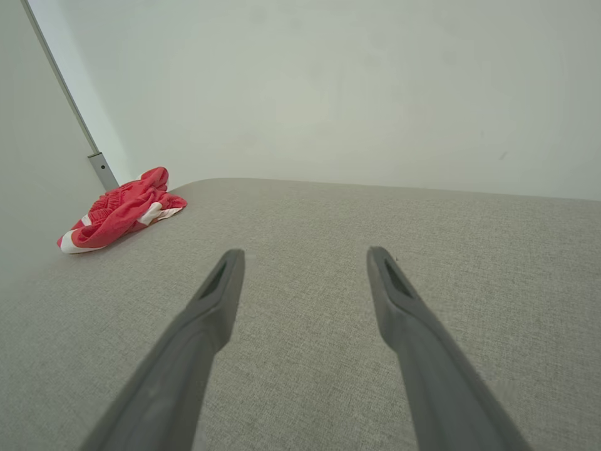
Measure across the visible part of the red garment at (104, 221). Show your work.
Real size ≈ 17.3 cm
Opposite edges: (58, 245), (166, 189)
Size in pixels = √((166 − 58)² + (245 − 189)²) = 122 px
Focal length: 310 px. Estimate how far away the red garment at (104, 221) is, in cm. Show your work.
Distance = focal length × real size / size in pixels = 310 × 17.3 / 122 = 44.0 cm
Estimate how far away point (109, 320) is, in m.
0.274
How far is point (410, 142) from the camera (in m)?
0.545
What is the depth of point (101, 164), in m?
1.016
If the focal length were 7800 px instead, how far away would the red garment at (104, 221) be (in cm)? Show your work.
Distance = focal length × real size / size in pixels = 7800 × 17.3 / 122 = 1106.1 cm
